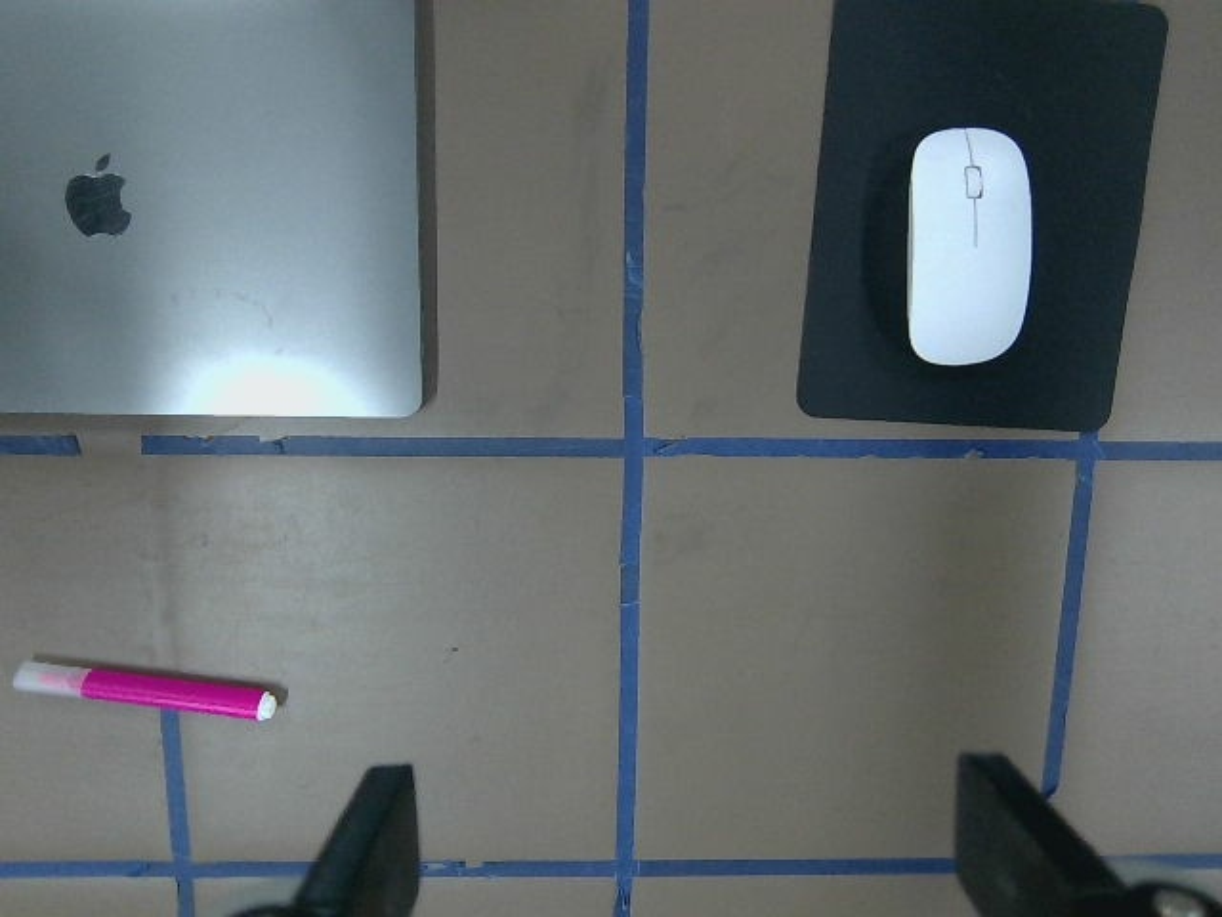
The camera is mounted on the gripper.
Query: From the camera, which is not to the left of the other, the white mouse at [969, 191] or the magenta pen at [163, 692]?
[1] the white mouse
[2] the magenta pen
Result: [1]
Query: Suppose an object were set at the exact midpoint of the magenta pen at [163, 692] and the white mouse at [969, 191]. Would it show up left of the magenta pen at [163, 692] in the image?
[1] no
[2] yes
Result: [1]
